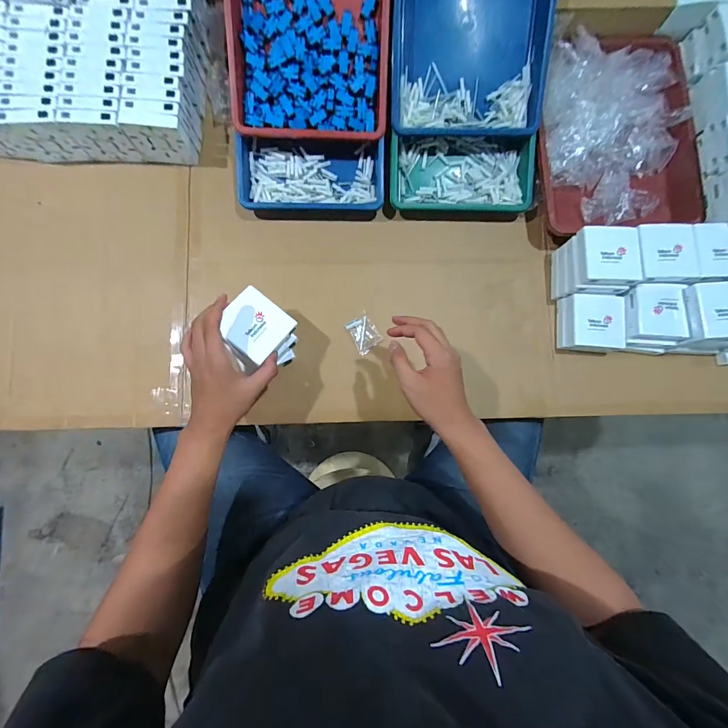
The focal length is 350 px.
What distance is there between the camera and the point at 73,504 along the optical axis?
1.206 m

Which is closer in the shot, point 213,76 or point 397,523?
point 397,523

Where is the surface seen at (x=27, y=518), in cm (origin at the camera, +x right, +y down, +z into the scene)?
(-114.5, 52.6, 120.2)

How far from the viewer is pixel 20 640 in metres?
1.131

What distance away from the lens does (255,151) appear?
0.598 metres

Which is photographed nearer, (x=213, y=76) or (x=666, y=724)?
(x=666, y=724)

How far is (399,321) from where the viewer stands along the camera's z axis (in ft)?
1.584

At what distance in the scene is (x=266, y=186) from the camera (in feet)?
1.975

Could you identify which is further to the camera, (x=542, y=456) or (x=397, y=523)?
(x=542, y=456)

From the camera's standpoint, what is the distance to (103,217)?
0.634m

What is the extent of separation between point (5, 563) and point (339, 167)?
5.250ft

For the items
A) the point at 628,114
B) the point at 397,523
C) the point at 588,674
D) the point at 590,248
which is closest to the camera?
the point at 588,674

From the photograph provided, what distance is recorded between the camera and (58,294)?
569 mm

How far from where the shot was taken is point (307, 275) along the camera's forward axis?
0.608 meters

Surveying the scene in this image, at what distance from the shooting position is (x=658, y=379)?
2.177ft

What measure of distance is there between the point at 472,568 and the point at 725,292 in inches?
22.48

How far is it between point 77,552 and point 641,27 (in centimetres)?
198.3

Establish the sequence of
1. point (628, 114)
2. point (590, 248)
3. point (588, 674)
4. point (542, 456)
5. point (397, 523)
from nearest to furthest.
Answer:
point (588, 674) → point (397, 523) → point (590, 248) → point (628, 114) → point (542, 456)

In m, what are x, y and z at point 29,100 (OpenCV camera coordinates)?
(-0.507, -0.398, 0.534)

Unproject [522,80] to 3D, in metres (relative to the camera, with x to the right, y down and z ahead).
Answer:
(0.256, -0.458, 0.569)

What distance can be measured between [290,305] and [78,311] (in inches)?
13.45

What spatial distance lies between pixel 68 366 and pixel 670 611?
1.957 meters

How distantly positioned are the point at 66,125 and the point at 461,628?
2.696 ft
